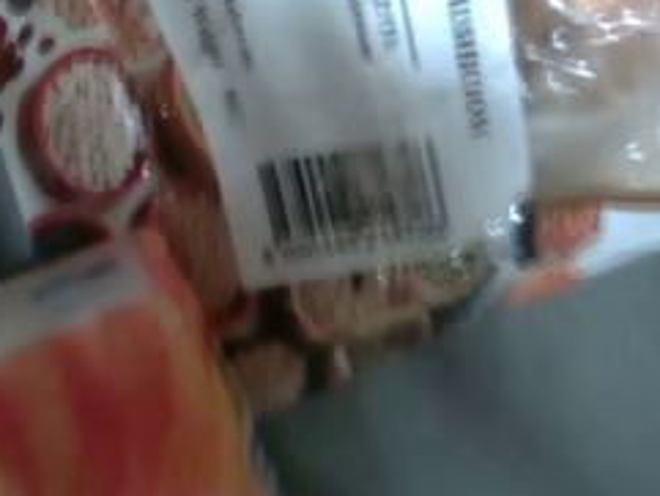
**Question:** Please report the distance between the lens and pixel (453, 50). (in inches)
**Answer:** About 4.6 inches.

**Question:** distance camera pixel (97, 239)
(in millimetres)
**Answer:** Maybe 124 millimetres.

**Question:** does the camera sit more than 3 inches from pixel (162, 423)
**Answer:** yes

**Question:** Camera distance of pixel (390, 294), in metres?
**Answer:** It's roughly 0.135 metres from the lens.

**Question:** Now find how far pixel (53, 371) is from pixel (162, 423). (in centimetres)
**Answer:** approx 1.4 centimetres

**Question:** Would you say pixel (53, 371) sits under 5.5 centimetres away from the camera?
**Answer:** no

